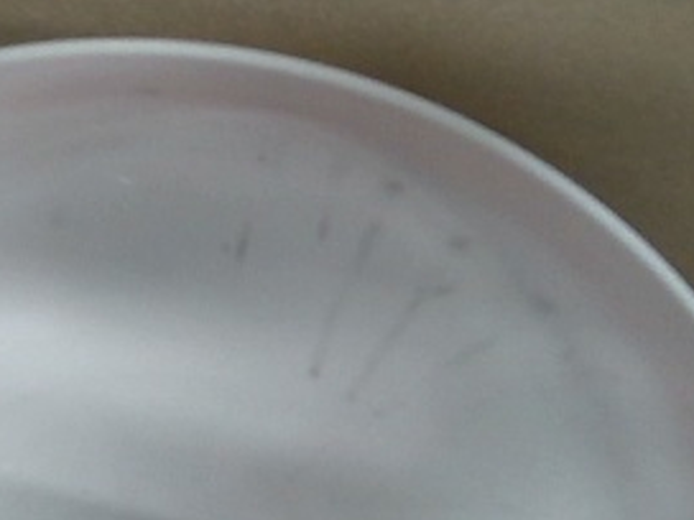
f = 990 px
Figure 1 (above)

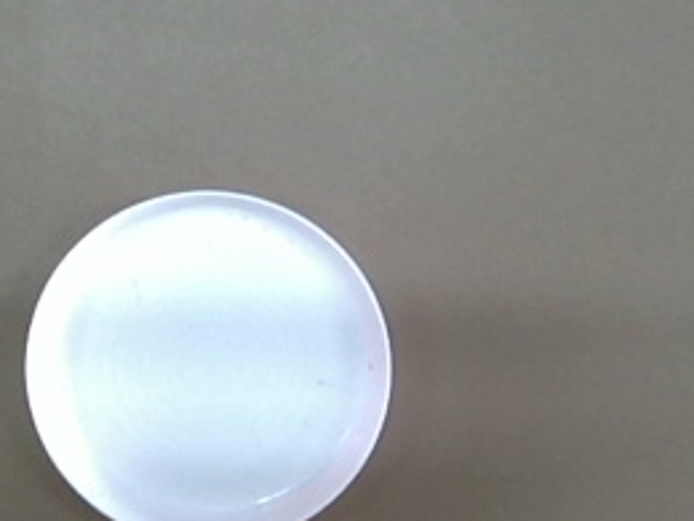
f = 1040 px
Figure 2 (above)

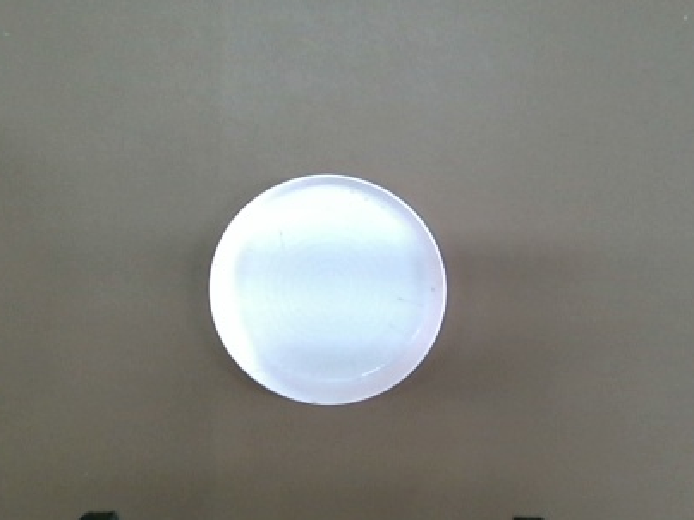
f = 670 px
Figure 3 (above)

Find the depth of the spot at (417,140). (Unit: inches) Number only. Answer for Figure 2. 21.0
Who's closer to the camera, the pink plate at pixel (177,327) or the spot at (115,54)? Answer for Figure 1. spot at (115,54)
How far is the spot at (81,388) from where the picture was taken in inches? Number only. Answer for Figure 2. 20.8
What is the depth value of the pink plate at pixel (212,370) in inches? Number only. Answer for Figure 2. 21.1
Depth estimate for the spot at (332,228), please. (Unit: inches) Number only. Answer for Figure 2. 21.1
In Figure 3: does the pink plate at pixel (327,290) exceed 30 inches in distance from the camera No
